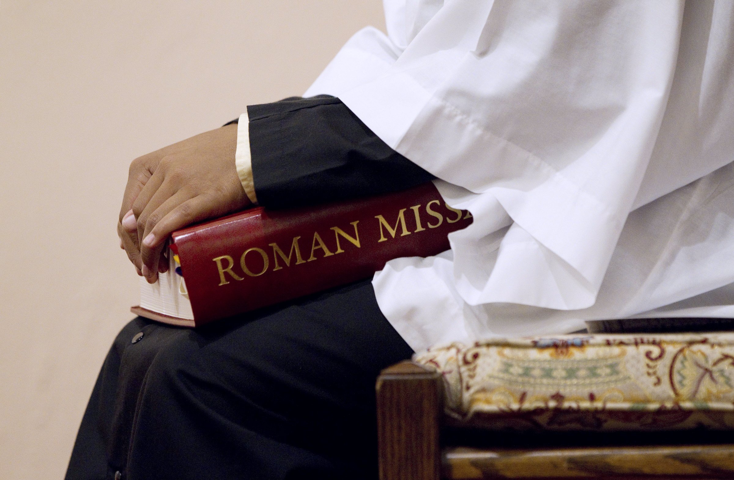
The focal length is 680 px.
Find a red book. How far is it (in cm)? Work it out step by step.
Location: (293, 253)
Edge pixels: (131, 309), (466, 212)
Apparent span = √((466 − 131)² + (309 − 212)²) = 349 px
Physical span ≈ 25.0 cm
Depth = focal length × physical span / apparent span = 680 × 25.0 / 349 = 48.7 cm
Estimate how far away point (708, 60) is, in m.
0.452
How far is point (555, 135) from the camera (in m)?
0.473
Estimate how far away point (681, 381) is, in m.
0.363
